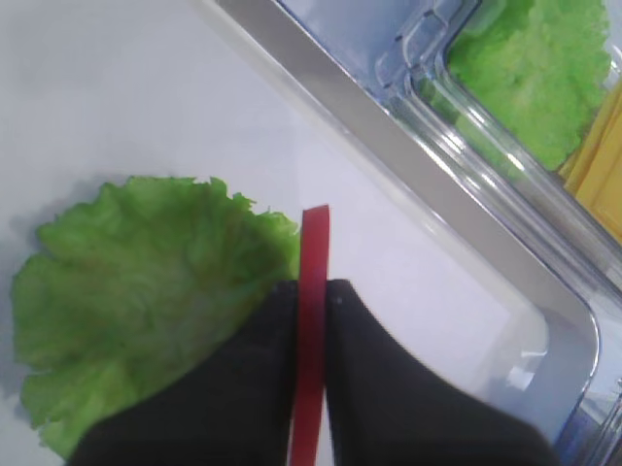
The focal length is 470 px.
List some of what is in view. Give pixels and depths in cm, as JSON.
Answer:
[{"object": "red tomato slice", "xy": [315, 243], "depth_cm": 12.4}]

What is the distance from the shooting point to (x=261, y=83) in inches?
8.71

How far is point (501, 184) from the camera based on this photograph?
0.211 metres

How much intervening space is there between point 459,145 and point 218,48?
11.6 cm

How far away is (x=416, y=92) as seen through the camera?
0.635 ft

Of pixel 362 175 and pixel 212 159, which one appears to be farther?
pixel 362 175

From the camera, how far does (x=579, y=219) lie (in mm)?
196

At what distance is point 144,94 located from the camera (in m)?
0.204

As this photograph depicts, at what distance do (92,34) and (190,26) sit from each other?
40 millimetres

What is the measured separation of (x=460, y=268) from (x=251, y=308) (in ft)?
0.424

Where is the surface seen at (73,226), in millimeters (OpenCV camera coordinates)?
(-77, 3, 153)

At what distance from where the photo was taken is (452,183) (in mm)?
227

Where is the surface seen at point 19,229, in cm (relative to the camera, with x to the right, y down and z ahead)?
(-11.4, 0.4, 18.7)

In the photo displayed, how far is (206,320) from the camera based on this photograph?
16.4cm

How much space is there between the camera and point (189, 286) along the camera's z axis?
0.538 ft

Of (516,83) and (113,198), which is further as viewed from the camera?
(516,83)

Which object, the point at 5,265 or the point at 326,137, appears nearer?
the point at 5,265
